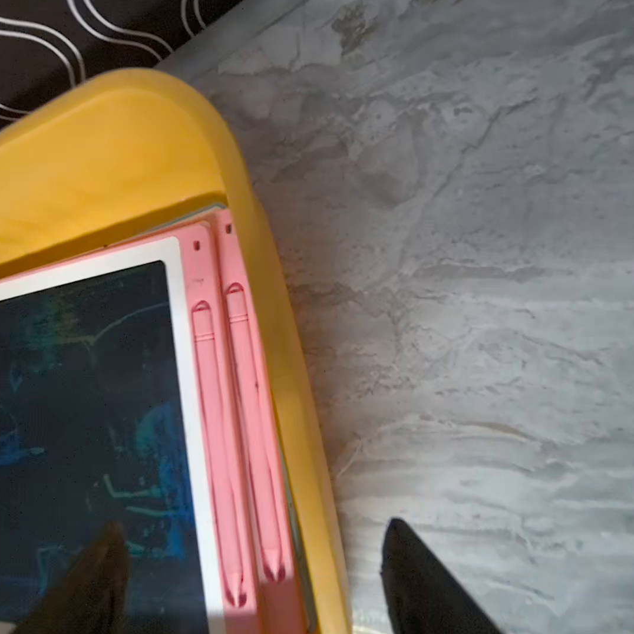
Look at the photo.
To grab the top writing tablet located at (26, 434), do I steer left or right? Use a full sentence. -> From the hand's current position, the top writing tablet located at (26, 434) is to the left.
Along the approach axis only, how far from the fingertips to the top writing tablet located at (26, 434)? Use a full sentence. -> The approach depth from the fingertips to the top writing tablet located at (26, 434) is about 10.0cm.
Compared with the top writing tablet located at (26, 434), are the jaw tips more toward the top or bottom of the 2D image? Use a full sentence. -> The jaw tips are closer to the bottom edge than the top writing tablet located at (26, 434).
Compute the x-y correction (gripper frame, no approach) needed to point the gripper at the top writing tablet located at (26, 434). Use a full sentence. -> The in-plane displacement from the gripper axis to the top writing tablet located at (26, 434) amounts to 12.5cm to the left and 5.6cm down.
